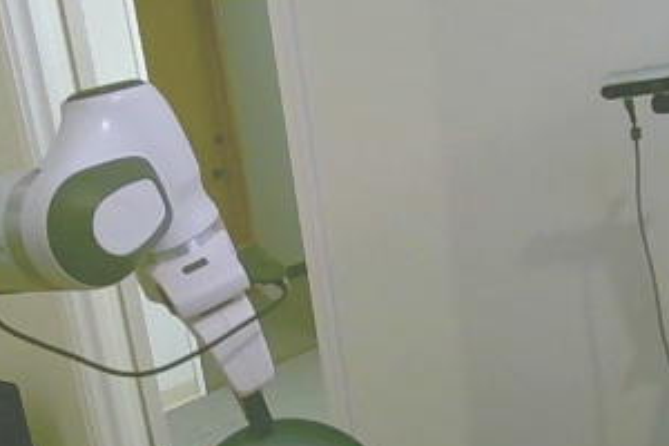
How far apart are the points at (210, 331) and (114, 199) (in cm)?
12.9
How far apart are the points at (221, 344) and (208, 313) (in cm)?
2.8
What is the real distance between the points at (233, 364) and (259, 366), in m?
0.02
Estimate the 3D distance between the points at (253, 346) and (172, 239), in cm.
10.8
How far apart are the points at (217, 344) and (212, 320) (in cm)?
2.0
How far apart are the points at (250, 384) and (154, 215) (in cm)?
15.8
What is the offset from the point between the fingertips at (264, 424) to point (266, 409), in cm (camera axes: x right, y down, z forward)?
0.4, -1.7, -1.8
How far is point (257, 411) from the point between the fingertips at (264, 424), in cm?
2.7
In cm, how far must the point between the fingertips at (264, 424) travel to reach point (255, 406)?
3.3
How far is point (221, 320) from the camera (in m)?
0.69
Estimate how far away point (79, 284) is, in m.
0.63
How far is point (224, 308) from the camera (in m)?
0.70
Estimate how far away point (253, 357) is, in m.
0.71
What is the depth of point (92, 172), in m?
0.62
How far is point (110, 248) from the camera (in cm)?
62.5
